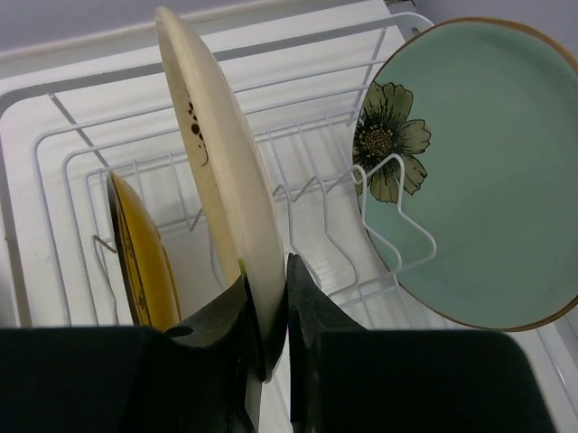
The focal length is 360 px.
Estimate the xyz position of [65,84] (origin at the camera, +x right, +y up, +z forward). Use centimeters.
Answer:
(-14.3, 8.6, 22.4)

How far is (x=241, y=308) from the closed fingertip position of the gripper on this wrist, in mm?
59

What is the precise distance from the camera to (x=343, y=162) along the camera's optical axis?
1.180 ft

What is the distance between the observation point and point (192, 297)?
0.997 ft

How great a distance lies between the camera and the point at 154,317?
0.177 m

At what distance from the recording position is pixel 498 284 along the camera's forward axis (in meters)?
0.219

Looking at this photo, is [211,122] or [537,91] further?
[537,91]

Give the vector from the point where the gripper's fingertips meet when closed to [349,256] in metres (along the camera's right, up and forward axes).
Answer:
(0.060, -0.016, 0.184)

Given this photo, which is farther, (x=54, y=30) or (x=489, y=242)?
(x=54, y=30)

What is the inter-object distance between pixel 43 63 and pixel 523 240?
0.441 m

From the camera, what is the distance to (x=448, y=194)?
0.250 m

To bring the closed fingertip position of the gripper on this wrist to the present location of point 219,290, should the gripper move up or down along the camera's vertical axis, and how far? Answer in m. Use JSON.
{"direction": "down", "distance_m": 0.043}

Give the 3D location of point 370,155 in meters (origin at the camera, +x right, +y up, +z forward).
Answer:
(0.069, 0.055, 0.307)

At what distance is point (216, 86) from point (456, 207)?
0.638 ft

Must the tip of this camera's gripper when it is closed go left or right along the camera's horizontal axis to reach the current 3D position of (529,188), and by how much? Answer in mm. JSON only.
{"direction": "right", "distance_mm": 136}

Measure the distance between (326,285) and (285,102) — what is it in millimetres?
191

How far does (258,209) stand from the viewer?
115 millimetres

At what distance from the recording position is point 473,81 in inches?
8.17

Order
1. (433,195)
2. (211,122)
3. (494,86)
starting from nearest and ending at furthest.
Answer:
(211,122) → (494,86) → (433,195)

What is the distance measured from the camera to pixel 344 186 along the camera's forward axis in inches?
13.87

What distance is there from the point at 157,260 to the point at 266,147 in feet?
0.655

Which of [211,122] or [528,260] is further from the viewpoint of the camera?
[528,260]

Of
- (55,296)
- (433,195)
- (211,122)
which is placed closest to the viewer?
(211,122)

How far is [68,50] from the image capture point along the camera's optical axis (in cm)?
36.0

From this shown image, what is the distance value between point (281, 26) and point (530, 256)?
0.347m

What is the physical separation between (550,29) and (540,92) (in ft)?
0.707

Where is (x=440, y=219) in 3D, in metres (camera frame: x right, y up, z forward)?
(0.108, 0.000, 0.258)
